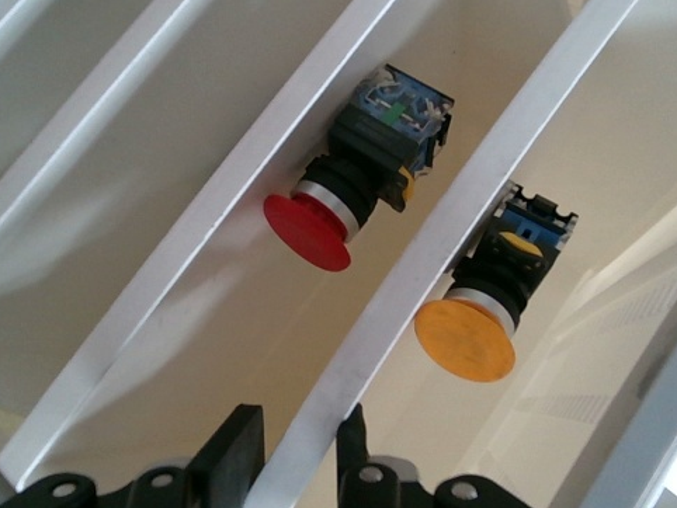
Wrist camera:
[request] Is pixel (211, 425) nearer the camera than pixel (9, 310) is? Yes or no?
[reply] no
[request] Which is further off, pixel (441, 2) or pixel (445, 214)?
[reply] pixel (441, 2)
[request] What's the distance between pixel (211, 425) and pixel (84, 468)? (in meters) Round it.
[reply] 0.09
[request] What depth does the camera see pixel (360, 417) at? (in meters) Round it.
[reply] 0.15
